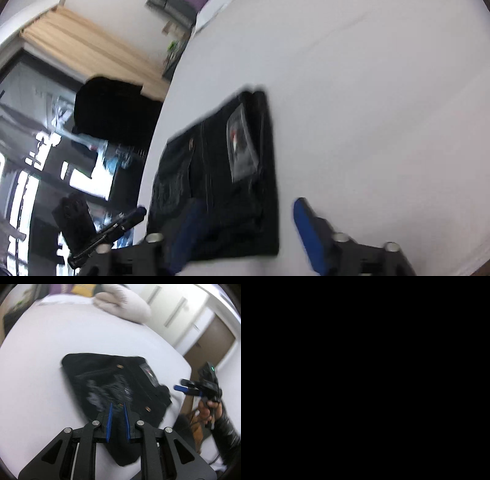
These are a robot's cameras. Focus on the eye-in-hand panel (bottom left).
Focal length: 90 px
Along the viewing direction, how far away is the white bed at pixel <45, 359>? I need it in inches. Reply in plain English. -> The depth is 9.3 inches.
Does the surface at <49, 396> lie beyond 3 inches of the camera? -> Yep.
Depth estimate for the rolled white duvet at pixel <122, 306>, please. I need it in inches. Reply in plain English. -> Maybe 28.4 inches.
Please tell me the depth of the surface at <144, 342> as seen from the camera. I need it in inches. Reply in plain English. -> 26.4 inches.
